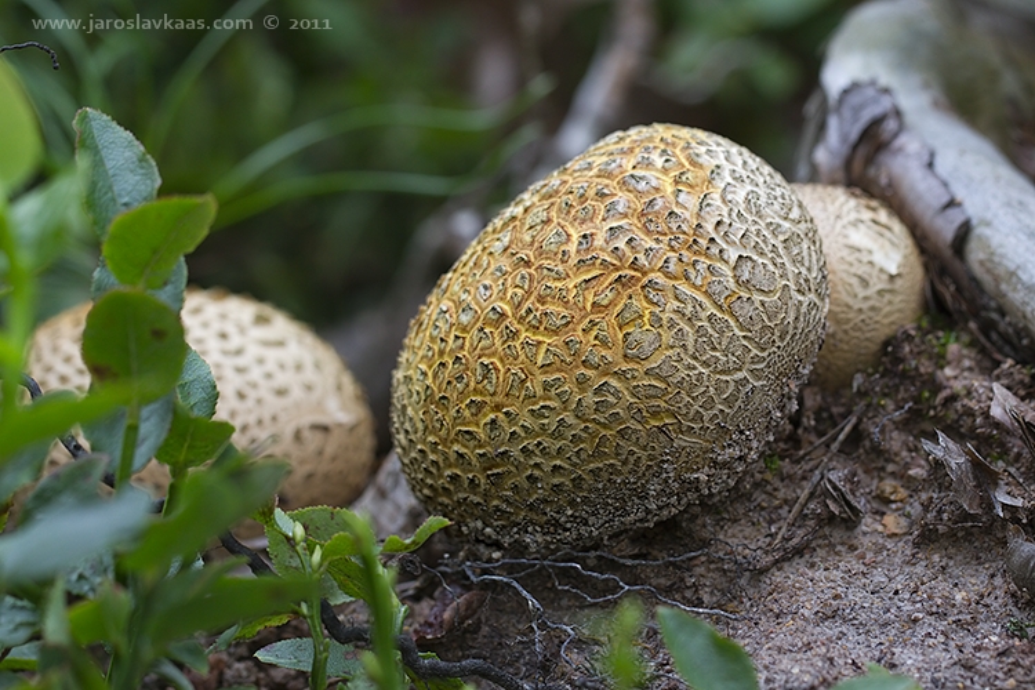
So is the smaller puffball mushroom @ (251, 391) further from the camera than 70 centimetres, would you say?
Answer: no
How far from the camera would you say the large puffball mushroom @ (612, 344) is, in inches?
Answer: Depth: 8.2 inches.
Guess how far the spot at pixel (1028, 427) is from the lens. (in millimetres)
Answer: About 221 millimetres.
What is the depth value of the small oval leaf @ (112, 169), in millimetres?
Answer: I'd say 184 millimetres.
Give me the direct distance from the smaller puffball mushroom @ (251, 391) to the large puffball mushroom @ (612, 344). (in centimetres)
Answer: 9.6 centimetres
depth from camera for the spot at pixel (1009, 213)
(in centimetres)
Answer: The spot at pixel (1009, 213) sits about 24.8 centimetres away.
